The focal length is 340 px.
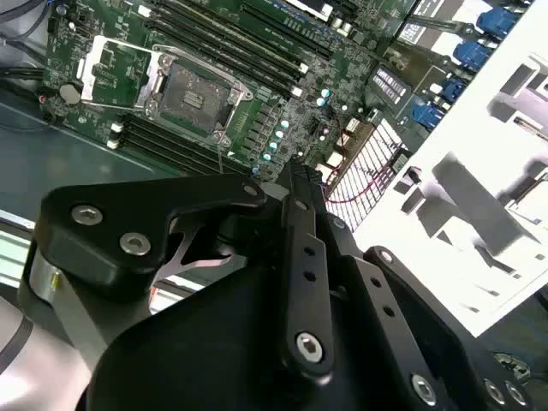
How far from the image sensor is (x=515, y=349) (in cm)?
184.5

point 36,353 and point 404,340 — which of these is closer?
point 404,340

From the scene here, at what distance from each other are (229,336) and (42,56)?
0.393m

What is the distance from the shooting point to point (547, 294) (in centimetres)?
110.1

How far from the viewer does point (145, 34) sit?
0.310m

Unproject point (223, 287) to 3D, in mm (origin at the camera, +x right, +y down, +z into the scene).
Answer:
(-11, 19, 78)

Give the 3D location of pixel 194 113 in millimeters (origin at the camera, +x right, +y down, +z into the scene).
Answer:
(-79, -92, 344)

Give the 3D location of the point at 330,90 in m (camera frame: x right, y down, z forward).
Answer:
(0.057, -0.110, 0.329)

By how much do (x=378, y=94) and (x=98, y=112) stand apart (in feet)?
0.913

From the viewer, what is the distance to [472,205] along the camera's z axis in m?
0.329

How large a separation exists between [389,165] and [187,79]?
0.688 feet

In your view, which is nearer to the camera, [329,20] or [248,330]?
[248,330]

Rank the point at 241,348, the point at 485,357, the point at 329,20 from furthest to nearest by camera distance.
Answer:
the point at 329,20 → the point at 485,357 → the point at 241,348

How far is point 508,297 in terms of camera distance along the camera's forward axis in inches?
19.48

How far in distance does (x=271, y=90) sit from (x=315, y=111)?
49mm

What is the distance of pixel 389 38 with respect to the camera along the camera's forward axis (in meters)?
0.302

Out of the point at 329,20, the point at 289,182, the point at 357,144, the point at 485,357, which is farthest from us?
the point at 357,144

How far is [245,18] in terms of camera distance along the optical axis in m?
0.299

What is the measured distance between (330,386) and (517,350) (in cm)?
236.0

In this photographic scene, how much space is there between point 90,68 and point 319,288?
0.948 ft

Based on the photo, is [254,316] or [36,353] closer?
[254,316]

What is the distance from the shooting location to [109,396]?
0.049 meters

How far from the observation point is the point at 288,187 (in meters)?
0.142
